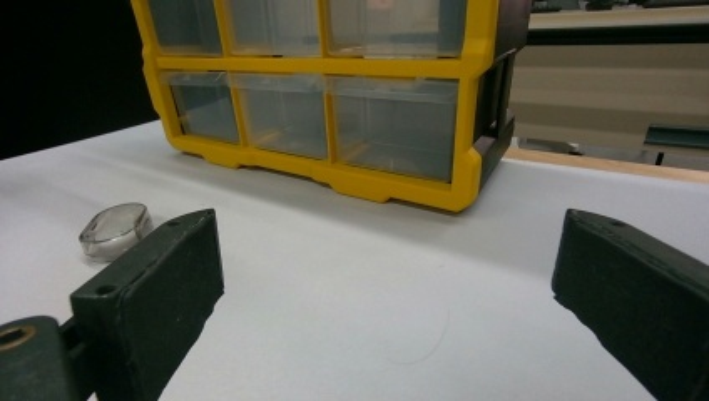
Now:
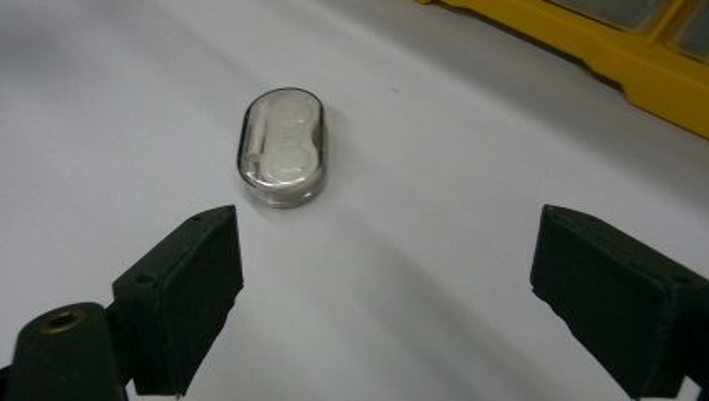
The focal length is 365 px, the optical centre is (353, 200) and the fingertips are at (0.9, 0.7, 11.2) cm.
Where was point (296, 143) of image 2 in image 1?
[123, 225]
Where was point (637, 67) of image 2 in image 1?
[329, 173]
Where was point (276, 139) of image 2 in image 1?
[111, 225]
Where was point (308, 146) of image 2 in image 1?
[130, 225]
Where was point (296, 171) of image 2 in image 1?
[118, 235]
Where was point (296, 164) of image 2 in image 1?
[119, 232]
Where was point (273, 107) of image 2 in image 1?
[114, 212]
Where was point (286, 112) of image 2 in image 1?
[122, 213]
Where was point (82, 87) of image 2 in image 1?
out of view
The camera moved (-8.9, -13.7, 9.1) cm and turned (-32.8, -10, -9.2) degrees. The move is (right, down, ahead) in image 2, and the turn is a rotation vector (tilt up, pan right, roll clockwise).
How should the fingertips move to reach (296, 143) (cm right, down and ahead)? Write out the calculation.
In image 1: (123, 225)
Lens distortion: small
Without the rotation = (123, 225) rotated by (32.8, 10, 9.2) degrees = (193, -30)
Disparity in y = -30 − 143 = -173 px
Pixels from centre = -30 − 200 = -230 px
Depth = (focal length × move down − pixels from centre × move ahead) / disparity = (365 × (-13.7) − (-230) × 9.1) / (-173) = (-5000.5 − (-2093)) / (-173) = -2907.5 / (-173) = 16.8 cm
Right of the camera = (x − centre x) × depth / focal length = (296 − 353) × 16.8 / 365 = -2.6 cm
Down from the camera = (y − centre y) × depth / focal length = (143 − 200) × 16.8 / 365 = -2.6 cm
Offset = (right, down, depth) − fingertips = (-2.6, -2.6, 16.8) − (0.9, 0.7, 11.2) = (-3.5, -3.3, 5.6) cm
Between the fingers? no
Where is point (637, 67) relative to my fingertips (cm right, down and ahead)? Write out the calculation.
In image 1: (329, 173)
Lens distortion: small
Without the rotation = (329, 173) rotated by (32.8, 10, 9.2) degrees = (423, -75)
Disparity in x = 423 − 637 = -214 px
Pixels from centre = 423 − 353 = 70 px
Depth = (focal length × move right − pixels from centre × move ahead) / disparity = (365 × (-8.9) − 70 × 9.1) / (-214) = (-3248.5 − 637) / (-214) = -3885.5 / (-214) = 18.2 cm
Right of the camera ≈ 14.3 cm
Down from the camera ≈ -6.7 cm
Offset = (right, down, depth) − fingertips = (14.3, -6.7, 18.2) − (0.9, 0.7, 11.2) = (13.4, -7.4, 7.0) cm
Between the fingers? no
